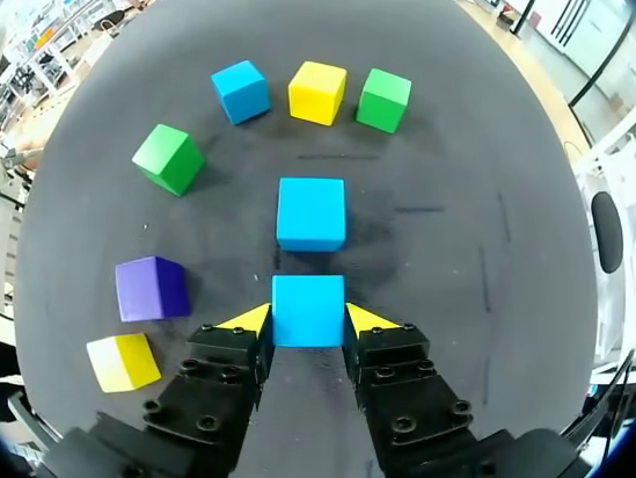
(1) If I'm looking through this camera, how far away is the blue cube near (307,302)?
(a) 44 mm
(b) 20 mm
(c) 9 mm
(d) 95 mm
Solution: d
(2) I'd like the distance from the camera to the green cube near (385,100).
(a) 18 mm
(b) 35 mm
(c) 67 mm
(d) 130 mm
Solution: d
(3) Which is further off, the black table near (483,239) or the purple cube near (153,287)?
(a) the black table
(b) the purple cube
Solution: a
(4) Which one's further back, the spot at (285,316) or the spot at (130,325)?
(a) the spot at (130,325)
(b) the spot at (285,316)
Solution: a
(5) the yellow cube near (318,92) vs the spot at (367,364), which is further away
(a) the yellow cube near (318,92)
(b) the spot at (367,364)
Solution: a
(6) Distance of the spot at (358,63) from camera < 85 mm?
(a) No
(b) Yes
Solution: a
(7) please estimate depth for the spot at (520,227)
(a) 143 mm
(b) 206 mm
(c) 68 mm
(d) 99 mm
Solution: a
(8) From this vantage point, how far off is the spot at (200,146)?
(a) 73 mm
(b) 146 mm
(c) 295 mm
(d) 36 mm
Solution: b
